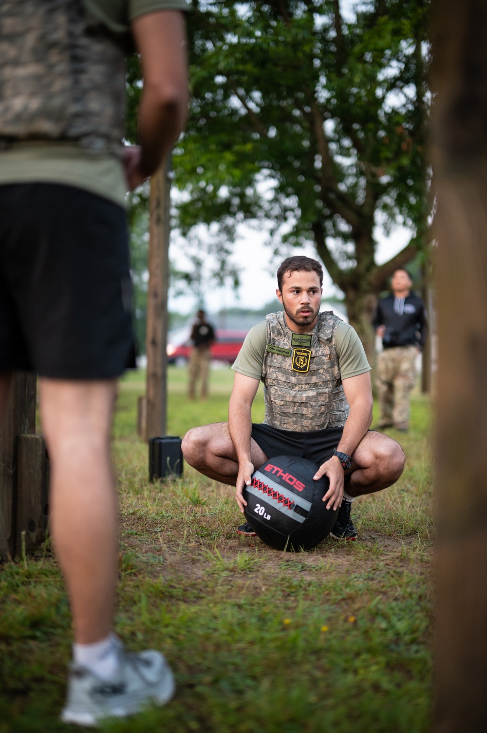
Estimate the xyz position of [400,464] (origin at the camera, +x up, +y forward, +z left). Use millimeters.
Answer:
(-534, 3619, -858)

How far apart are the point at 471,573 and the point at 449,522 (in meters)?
0.13

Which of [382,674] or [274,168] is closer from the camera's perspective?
[382,674]

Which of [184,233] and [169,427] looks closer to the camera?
[169,427]

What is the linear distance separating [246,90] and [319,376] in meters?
9.75

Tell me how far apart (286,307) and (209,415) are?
8148 millimetres

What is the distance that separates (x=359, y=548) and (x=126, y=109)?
10809mm

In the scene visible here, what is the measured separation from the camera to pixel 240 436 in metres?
3.70

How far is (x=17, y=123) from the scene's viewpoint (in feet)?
5.77

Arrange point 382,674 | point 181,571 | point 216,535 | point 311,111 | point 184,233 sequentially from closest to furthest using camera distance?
point 382,674 < point 181,571 < point 216,535 < point 311,111 < point 184,233

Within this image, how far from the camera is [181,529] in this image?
390cm

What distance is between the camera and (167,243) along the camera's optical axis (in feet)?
23.9

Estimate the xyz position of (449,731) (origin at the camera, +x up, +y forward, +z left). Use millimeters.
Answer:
(-854, 1546, -482)

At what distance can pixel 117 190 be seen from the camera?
1856 millimetres

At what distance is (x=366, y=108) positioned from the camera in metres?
11.3

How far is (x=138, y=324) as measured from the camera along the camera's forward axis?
190 ft

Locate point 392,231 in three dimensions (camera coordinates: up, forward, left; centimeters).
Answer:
(341, 1677, -379)

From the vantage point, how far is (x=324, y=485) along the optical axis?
3.38 m

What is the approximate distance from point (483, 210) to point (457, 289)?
18 centimetres

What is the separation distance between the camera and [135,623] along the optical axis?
246 cm

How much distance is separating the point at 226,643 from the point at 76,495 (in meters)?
0.92

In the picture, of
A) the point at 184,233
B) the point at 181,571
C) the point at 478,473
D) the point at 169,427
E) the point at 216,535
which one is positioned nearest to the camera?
the point at 478,473

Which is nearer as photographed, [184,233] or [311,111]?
[311,111]
